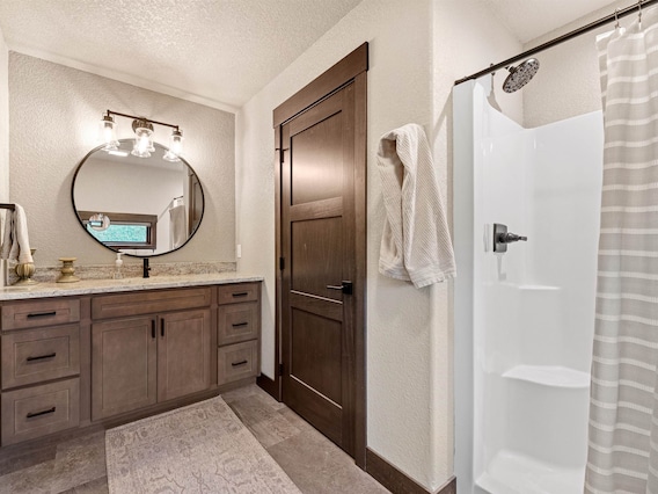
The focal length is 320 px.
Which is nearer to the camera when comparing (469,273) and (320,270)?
(469,273)

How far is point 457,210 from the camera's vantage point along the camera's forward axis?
4.84 ft

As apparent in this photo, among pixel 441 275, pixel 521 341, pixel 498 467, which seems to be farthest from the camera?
pixel 521 341

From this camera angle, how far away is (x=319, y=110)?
199 centimetres

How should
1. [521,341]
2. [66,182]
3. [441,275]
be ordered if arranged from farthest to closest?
[66,182]
[521,341]
[441,275]

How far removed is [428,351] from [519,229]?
1095mm

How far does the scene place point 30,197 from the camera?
2.15m

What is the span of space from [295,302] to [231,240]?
1.16 m

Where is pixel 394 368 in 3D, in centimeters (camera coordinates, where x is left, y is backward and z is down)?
(-31, -155, 58)

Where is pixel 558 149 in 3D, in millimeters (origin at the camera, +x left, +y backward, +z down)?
(-1385, -2005, -592)

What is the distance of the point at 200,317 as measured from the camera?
90.6 inches

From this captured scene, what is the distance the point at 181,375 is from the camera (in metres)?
2.21

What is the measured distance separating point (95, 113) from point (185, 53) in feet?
2.92

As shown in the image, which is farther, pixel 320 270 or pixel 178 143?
pixel 178 143

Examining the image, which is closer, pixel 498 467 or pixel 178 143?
pixel 498 467

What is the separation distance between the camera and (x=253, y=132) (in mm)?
2777

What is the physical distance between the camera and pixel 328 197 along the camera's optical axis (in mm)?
1946

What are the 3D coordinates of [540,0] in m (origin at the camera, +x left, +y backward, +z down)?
(-1.08, -1.70, -1.26)

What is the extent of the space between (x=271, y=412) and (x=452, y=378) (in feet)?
4.43

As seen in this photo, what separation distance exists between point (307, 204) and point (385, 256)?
2.65 feet

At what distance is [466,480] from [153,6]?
285 centimetres

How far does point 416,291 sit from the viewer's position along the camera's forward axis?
146 centimetres

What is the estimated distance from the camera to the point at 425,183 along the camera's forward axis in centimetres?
137
